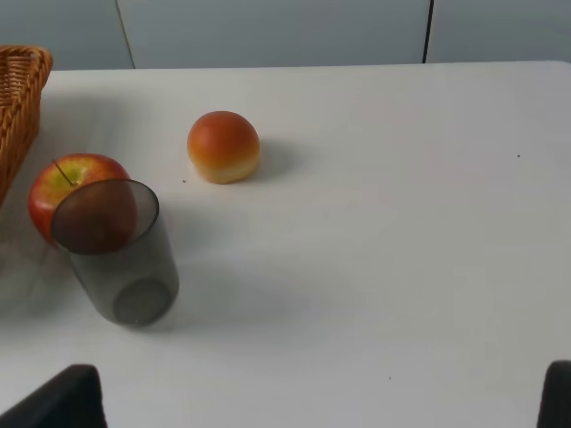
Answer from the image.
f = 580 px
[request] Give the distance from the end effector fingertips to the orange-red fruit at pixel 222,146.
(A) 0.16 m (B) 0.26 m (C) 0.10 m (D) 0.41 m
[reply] (D)
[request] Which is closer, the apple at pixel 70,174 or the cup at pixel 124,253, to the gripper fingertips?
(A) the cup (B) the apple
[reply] (A)
